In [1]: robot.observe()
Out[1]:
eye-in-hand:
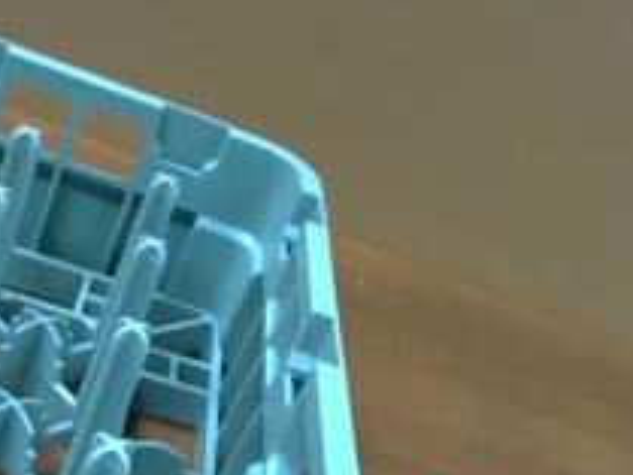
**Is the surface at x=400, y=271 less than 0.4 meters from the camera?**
Nope

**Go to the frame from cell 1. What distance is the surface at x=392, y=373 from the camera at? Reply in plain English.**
Around 0.507 meters.

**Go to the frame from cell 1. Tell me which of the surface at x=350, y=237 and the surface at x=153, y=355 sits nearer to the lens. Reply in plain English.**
The closer one is the surface at x=153, y=355.

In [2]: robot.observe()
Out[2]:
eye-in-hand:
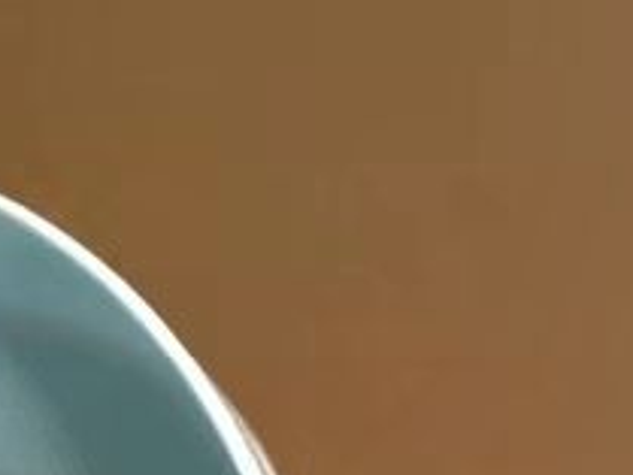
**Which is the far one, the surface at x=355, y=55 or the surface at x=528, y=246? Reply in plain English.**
The surface at x=528, y=246 is farther.

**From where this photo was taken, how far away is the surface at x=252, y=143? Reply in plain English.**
Approximately 0.410 meters.

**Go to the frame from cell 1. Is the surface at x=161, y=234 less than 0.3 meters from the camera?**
Nope

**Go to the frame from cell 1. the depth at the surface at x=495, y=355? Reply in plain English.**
Approximately 0.572 meters.

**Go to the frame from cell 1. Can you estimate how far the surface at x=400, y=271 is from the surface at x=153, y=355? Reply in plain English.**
My estimate is 0.248 meters.

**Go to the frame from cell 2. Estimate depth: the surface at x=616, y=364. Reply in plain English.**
Approximately 0.509 meters.

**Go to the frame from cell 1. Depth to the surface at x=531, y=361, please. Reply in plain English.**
Looks like 0.589 meters.

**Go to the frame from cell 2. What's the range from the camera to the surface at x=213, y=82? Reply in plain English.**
Roughly 0.391 meters.

